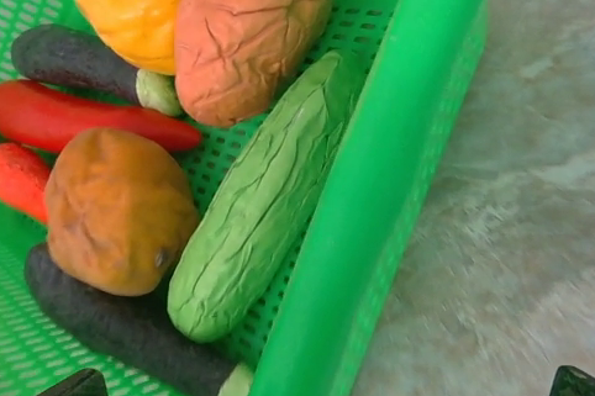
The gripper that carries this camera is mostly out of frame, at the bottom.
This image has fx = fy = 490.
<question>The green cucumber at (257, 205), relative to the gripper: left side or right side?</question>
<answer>left</answer>
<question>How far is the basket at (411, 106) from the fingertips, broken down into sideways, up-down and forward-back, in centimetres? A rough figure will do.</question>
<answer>right: 1, then up: 5, then forward: 1</answer>
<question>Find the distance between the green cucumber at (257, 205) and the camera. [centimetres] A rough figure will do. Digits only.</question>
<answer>17</answer>
